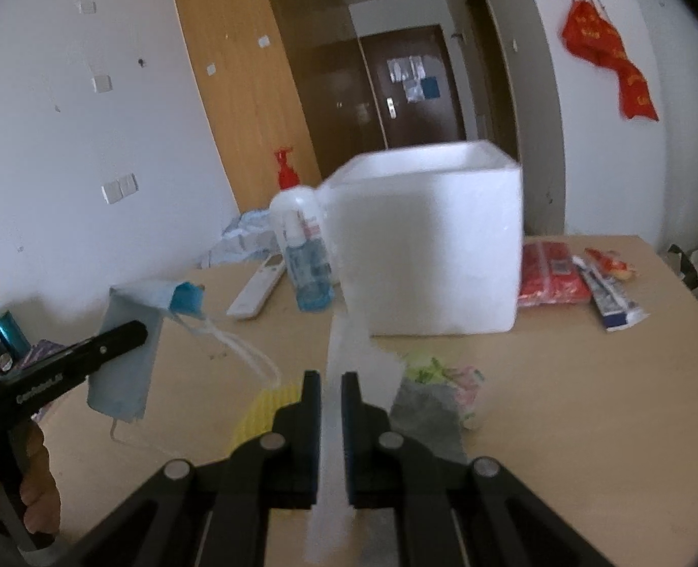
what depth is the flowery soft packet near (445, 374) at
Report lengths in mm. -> Around 235 mm
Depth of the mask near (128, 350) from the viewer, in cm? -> Around 17.2 cm
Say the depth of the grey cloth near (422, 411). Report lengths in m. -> Around 0.208 m
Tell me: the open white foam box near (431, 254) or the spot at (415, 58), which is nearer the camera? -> The open white foam box near (431, 254)
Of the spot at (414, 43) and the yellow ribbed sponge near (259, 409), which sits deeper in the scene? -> The spot at (414, 43)
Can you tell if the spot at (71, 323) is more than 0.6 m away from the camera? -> Yes
